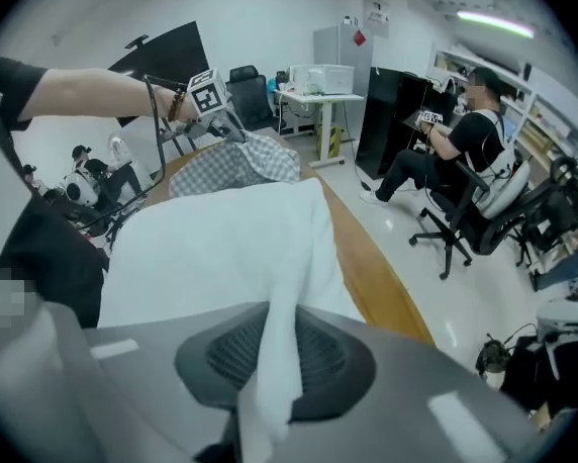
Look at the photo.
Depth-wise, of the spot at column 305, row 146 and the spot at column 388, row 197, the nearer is the spot at column 388, row 197.
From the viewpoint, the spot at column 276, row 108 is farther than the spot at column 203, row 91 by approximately 1.33 meters.
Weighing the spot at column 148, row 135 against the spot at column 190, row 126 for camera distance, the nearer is the spot at column 190, row 126.
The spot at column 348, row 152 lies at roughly 1.75 meters from the camera.
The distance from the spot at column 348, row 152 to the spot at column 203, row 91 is 1.91 meters.
